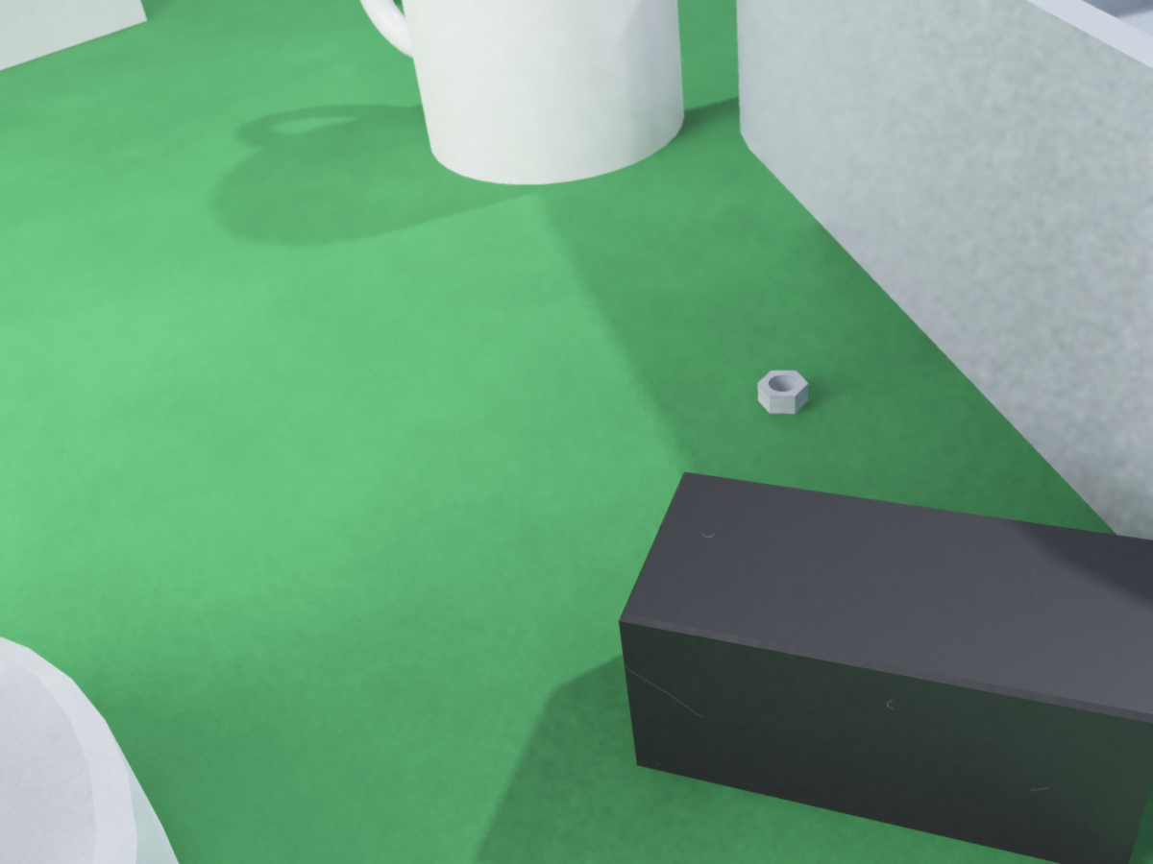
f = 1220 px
Comparing the nut at 782,392 with the spot at pixel 510,204, the nearer to the camera is the nut at 782,392.
The distance between the camera and the spot at pixel 30,226 comes out to 39.0 centimeters.
Seen from the camera, the spot at pixel 623,324 lies further off than the spot at pixel 783,546 by about 12.0 centimeters.
From where the picture was taken, the spot at pixel 578,627 is about 22.8 centimeters away.
Of the spot at pixel 425,697 and the spot at pixel 951,131, the one with the larger depth is the spot at pixel 951,131.
